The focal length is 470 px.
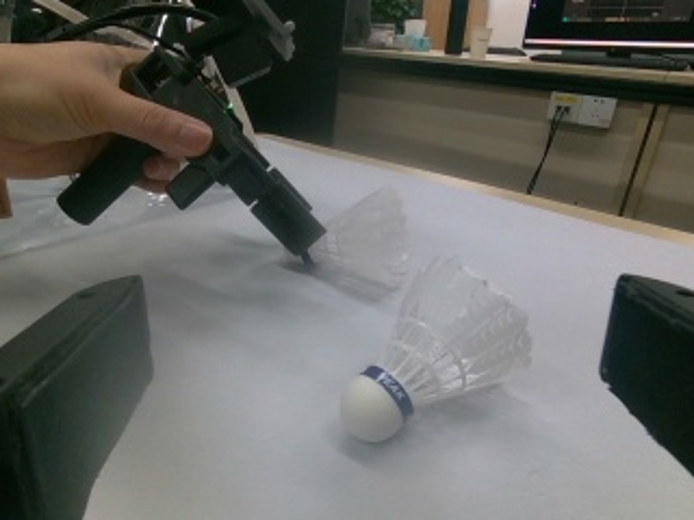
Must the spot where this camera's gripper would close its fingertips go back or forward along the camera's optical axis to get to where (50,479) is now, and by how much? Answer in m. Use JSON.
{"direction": "back", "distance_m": 0.057}

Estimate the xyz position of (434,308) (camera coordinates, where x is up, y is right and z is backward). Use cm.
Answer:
(-2.0, 3.6, -19.5)

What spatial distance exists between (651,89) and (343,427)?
1.321 metres

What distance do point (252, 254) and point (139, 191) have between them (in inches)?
6.50

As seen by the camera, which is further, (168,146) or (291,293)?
(291,293)

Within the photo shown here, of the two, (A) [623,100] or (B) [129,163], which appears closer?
(B) [129,163]

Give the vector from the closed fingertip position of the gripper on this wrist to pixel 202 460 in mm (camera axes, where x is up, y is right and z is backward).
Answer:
(-68, -59, -61)

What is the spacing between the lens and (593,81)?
1.235 meters

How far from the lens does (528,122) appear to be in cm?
136.3

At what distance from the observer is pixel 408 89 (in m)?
1.554

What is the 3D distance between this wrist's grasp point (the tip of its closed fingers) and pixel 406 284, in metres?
0.192

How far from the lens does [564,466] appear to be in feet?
0.592

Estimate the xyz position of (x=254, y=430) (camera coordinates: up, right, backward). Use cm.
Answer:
(-6.9, -3.7, -18.8)

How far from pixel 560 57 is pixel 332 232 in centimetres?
140.4

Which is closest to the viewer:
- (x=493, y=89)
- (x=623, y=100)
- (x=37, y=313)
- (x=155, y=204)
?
(x=37, y=313)

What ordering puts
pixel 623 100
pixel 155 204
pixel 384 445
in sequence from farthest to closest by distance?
pixel 623 100, pixel 155 204, pixel 384 445

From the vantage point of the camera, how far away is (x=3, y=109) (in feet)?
0.685

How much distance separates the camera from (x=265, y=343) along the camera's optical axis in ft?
0.789

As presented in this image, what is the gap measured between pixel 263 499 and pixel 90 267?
8.42 inches

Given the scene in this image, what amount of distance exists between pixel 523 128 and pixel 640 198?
0.361 meters

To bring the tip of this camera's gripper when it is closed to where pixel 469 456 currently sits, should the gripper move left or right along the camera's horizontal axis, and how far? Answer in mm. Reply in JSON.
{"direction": "right", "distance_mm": 42}

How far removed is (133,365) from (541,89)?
1.449 metres

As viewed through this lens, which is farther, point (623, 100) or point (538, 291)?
point (623, 100)

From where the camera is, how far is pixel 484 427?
19.6 cm

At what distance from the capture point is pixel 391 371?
0.606 ft

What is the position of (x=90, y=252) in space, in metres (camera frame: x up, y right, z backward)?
(0.005, -0.179, -0.322)

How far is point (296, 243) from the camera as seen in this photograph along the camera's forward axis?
269 mm
